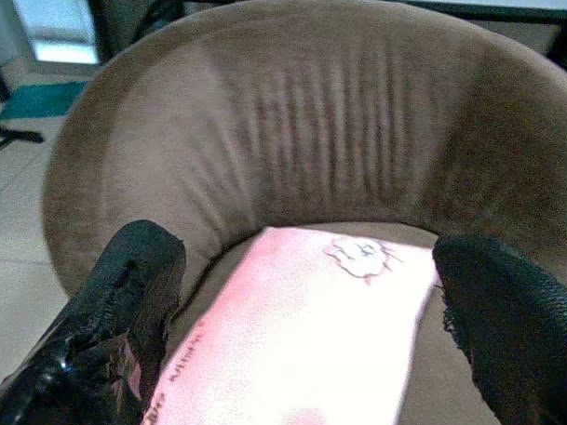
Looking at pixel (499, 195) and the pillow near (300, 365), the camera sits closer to the pillow near (300, 365).
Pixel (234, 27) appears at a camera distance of 59.0 centimetres.
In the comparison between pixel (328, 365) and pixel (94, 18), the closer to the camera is pixel (328, 365).
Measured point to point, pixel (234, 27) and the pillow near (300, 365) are 50.3 centimetres apart.
